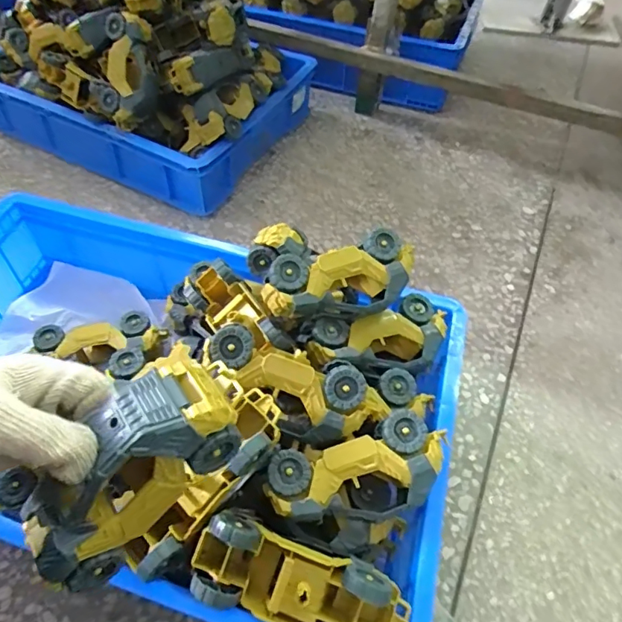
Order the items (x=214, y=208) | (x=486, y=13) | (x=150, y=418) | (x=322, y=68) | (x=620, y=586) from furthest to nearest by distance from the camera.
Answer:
(x=486, y=13) → (x=322, y=68) → (x=214, y=208) → (x=620, y=586) → (x=150, y=418)

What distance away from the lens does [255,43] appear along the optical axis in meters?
0.944

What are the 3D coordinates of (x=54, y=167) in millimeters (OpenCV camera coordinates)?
(-494, -277, 931)

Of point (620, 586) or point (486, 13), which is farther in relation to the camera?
point (486, 13)

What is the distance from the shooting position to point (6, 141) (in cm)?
97.9

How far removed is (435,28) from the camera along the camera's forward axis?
3.322ft

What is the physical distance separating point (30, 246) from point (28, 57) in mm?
430

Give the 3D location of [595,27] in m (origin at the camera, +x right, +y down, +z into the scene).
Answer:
(0.721, -0.723, 1.311)

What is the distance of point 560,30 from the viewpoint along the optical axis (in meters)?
1.316

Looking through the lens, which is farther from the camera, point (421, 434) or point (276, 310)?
point (276, 310)

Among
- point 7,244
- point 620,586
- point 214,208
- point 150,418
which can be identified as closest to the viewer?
point 150,418

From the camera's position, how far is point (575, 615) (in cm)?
56.0

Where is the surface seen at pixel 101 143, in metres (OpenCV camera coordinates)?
(-0.373, -0.299, 0.866)

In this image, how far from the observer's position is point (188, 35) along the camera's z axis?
846 mm

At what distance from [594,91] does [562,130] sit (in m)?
0.213

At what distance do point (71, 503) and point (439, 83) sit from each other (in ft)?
3.042

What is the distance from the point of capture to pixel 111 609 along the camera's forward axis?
0.520 m

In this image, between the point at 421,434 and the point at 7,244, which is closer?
the point at 421,434

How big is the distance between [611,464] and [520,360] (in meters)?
0.159

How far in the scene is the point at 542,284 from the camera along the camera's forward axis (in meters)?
0.810

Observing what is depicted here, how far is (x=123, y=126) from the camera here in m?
0.811

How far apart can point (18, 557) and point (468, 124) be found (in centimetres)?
104.7

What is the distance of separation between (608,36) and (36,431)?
5.092 ft
